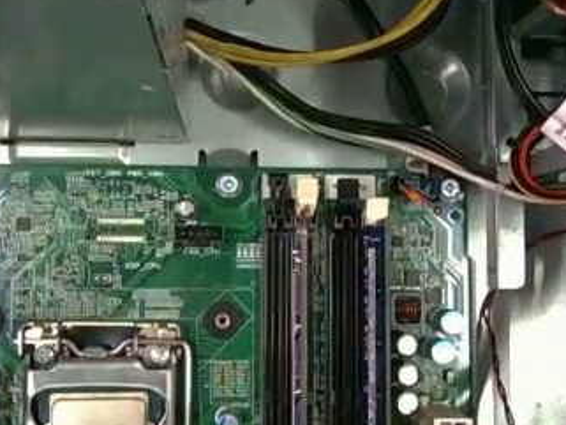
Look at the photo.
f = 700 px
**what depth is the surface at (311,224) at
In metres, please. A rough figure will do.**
~0.22 metres.

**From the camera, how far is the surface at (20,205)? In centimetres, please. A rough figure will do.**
~22 centimetres.

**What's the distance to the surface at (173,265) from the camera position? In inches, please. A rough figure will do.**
~9 inches.

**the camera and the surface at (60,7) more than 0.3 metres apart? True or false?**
False.

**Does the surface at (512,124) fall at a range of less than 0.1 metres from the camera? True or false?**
False.

